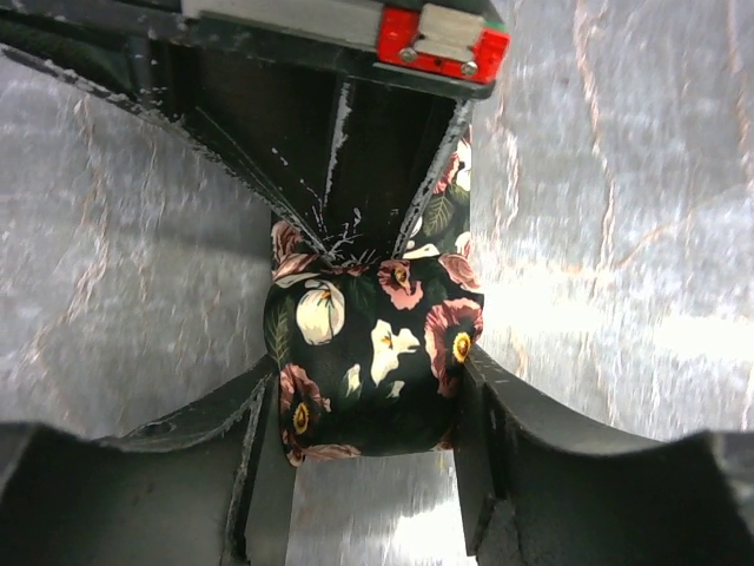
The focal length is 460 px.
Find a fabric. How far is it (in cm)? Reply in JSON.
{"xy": [370, 342], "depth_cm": 11.7}
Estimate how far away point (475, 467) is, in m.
0.092
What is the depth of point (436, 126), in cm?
9.2
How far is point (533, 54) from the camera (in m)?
0.186
